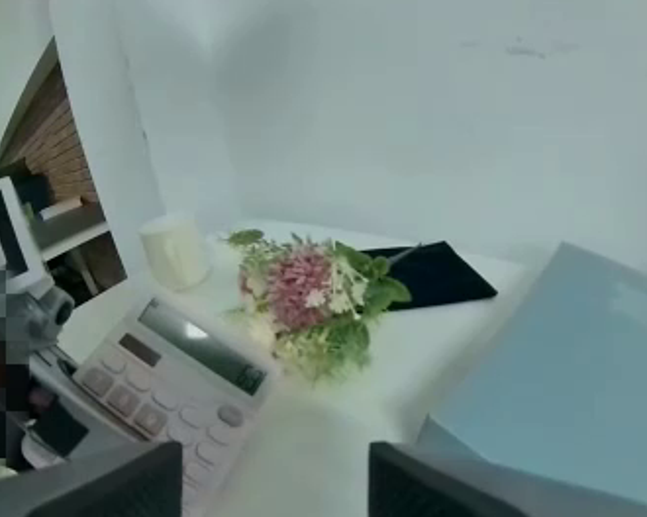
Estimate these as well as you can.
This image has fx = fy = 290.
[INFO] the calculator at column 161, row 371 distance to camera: 14.6 cm.
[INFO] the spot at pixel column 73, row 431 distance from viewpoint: 9.7 cm.
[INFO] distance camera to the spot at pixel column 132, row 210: 64.0 cm.
